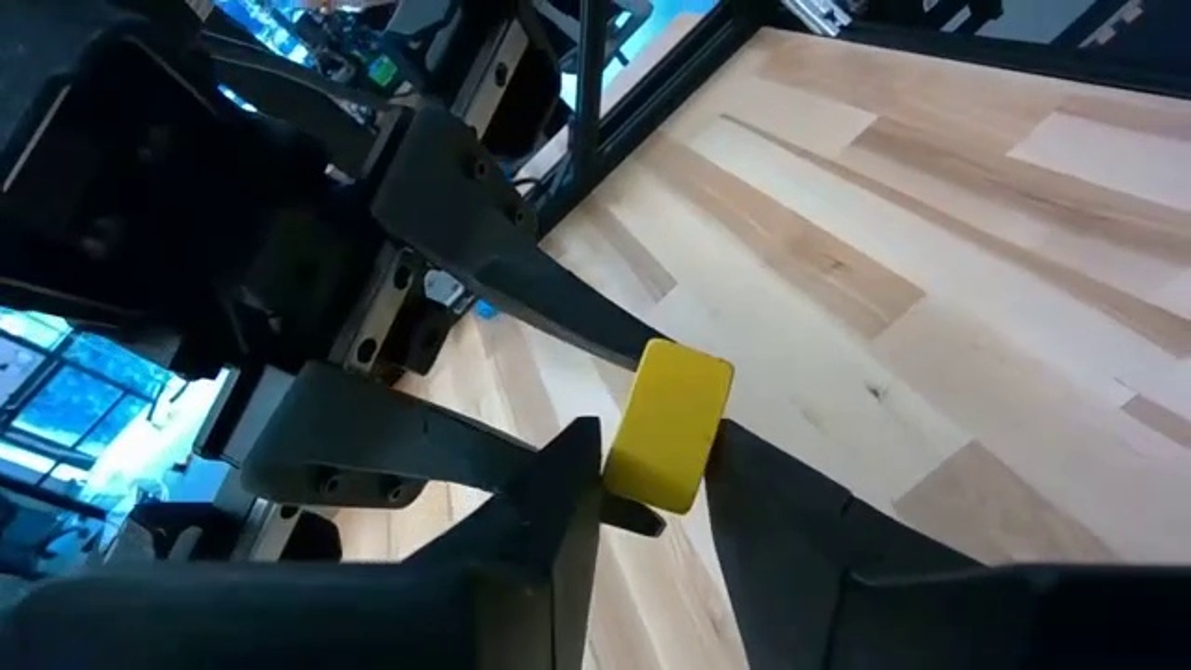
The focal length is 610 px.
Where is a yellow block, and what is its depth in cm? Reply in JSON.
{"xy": [663, 440], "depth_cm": 9.8}
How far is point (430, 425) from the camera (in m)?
0.129
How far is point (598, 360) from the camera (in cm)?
45.6
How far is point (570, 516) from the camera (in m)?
0.068
